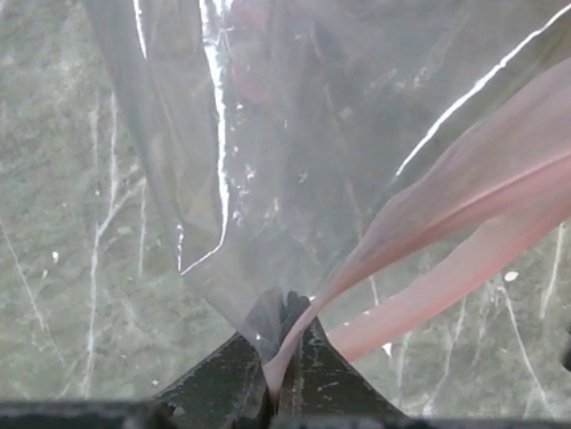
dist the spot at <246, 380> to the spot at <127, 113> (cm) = 29.9
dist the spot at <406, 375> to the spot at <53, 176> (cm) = 25.6
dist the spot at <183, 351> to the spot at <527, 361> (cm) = 21.7
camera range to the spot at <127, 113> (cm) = 36.0
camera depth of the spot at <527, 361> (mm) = 347
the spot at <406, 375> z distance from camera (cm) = 35.4
